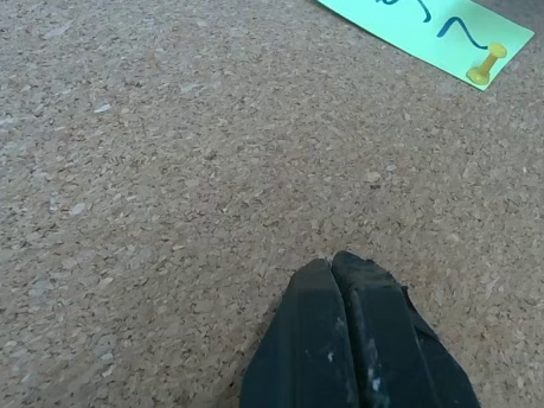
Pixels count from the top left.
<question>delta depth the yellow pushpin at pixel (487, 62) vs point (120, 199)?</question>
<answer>That's about 5.3 cm.</answer>
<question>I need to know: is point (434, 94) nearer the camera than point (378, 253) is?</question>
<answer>no</answer>
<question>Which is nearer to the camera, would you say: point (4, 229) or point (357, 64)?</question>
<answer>It's point (4, 229).</answer>
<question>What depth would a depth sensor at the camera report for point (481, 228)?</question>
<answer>Roughly 11.8 cm from the viewpoint.</answer>
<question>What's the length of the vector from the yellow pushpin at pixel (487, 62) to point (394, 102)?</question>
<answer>About 4.7 cm apart.</answer>
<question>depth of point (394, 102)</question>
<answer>It's about 14.8 cm away.</answer>
